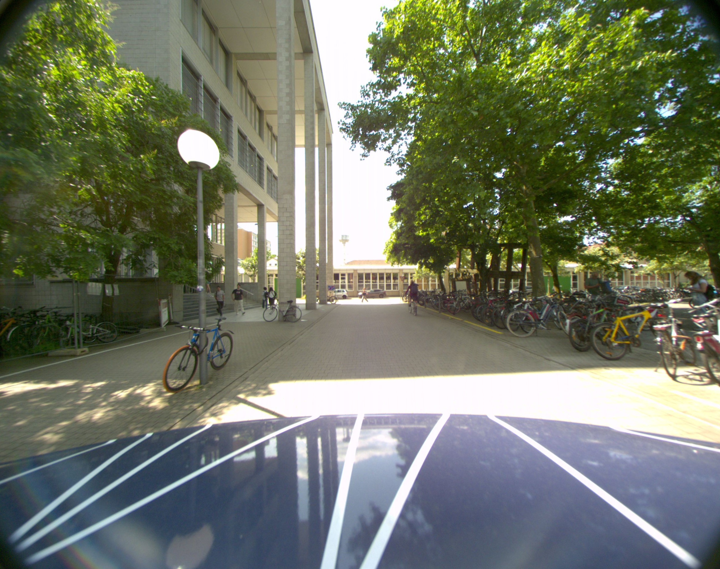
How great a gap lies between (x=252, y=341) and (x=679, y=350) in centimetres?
909

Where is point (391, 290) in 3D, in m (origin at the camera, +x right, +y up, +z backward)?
(5.17, -0.53, -43.24)

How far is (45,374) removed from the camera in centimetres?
490

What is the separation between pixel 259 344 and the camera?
23.9 ft

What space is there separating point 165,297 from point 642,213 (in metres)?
21.1

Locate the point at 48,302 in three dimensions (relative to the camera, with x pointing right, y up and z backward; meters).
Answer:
(-14.02, -0.66, -11.34)

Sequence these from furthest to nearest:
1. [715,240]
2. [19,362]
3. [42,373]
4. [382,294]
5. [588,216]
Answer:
[382,294] → [588,216] → [715,240] → [19,362] → [42,373]

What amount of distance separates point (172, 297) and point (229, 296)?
550 centimetres

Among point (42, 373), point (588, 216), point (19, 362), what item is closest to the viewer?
point (42, 373)

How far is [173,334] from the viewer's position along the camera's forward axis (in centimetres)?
931

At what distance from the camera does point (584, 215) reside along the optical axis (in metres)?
14.1

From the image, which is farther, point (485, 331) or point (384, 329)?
point (384, 329)

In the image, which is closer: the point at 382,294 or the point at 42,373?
the point at 42,373

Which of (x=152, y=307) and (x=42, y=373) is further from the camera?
(x=152, y=307)

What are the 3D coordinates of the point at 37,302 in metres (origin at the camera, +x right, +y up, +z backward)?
(-14.49, -0.68, -11.30)

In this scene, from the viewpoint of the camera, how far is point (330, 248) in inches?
1086

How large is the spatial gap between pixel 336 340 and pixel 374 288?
3555 centimetres

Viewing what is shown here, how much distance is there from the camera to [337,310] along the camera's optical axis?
17474 millimetres

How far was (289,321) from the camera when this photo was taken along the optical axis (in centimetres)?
1123

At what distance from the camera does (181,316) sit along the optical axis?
11841mm

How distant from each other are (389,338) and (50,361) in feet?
27.1

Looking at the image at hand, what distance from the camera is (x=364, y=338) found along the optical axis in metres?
8.31

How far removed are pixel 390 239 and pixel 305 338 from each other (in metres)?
19.5
